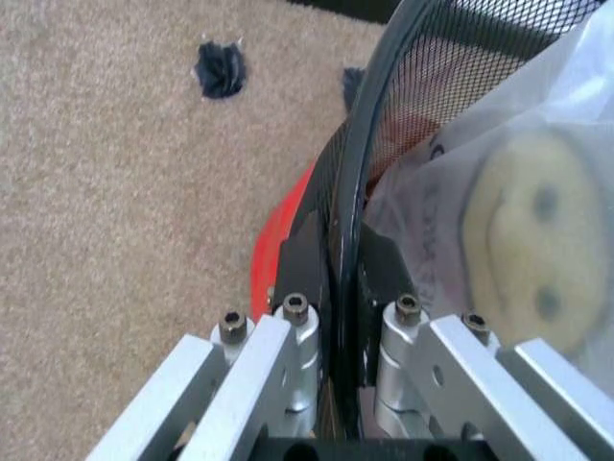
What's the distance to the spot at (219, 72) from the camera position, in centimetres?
Close to 36.7 cm.
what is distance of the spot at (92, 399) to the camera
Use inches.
Close to 11.4 in.
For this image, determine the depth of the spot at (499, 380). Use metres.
Looks like 0.063 m.
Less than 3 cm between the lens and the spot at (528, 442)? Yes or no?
no
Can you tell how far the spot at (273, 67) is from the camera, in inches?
It's about 15.5 in away.
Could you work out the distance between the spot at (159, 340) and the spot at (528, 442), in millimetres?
Around 323 mm, point to point.
